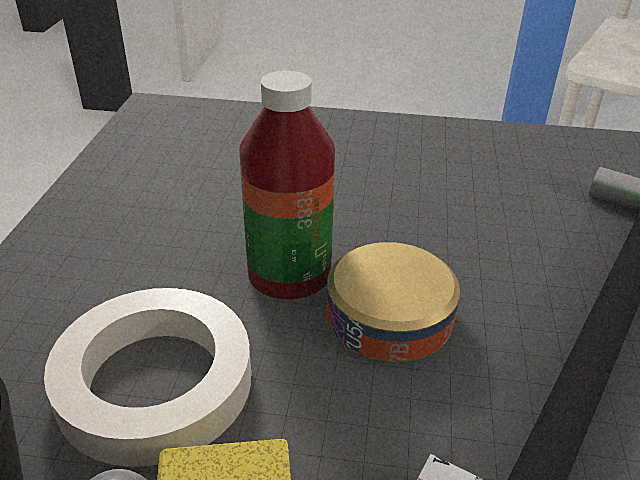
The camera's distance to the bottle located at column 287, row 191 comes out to 40 centimetres.
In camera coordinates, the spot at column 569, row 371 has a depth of 37 centimetres.
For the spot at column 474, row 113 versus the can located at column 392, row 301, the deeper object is the spot at column 474, row 113.
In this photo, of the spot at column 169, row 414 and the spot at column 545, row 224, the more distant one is the spot at column 545, row 224.
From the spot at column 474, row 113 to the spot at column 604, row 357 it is 191 centimetres.
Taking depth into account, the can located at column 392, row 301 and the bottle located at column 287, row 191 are 9 centimetres apart.
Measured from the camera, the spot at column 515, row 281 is 47 centimetres away.
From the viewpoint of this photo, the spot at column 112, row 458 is 34 centimetres away.
